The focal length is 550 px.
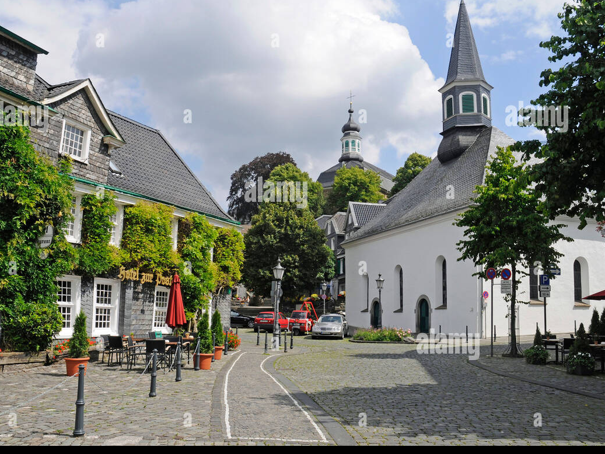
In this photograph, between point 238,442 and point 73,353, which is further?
point 73,353

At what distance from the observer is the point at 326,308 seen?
57.9 m

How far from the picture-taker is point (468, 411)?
9.66 metres

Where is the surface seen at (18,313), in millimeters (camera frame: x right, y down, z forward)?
(-7944, 2406, 15037)

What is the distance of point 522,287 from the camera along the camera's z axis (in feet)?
103

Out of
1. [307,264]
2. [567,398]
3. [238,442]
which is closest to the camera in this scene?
[238,442]

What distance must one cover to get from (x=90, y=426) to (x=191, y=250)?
1568 cm

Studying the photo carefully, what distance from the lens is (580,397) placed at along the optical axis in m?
11.5

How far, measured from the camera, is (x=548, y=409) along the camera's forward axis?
389 inches

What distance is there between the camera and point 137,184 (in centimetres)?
2239

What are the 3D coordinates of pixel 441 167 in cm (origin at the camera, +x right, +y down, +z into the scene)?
(1008, -432, 4052)

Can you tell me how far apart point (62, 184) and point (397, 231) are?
26857 millimetres

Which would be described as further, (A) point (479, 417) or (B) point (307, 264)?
(B) point (307, 264)

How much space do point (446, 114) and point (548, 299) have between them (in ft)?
51.3

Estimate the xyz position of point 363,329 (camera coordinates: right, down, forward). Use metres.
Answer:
(3.91, 6.62, 35.91)

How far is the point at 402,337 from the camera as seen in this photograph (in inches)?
1190

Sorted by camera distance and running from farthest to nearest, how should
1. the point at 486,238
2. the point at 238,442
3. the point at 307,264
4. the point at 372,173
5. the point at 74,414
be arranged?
the point at 372,173 → the point at 307,264 → the point at 486,238 → the point at 74,414 → the point at 238,442

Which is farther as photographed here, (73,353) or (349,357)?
(349,357)

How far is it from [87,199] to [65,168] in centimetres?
156

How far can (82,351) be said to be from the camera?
45.7ft

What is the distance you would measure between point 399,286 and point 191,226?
2020 centimetres

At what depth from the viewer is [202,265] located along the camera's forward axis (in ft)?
77.3

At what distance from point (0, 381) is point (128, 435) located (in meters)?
7.14
